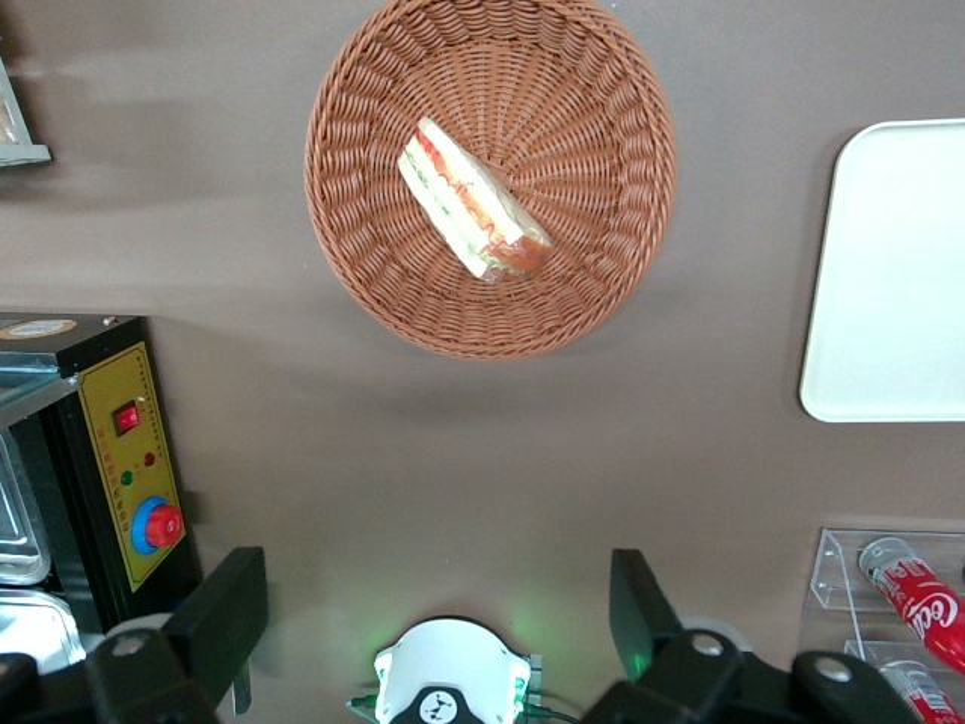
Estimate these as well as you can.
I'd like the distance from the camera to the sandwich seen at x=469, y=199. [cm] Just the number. 42.6
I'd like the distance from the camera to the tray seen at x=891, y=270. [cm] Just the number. 51.2
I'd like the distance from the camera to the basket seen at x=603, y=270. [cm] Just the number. 49.8
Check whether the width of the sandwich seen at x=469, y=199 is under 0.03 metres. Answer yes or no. no
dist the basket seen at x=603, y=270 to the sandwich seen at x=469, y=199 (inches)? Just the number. 5.5
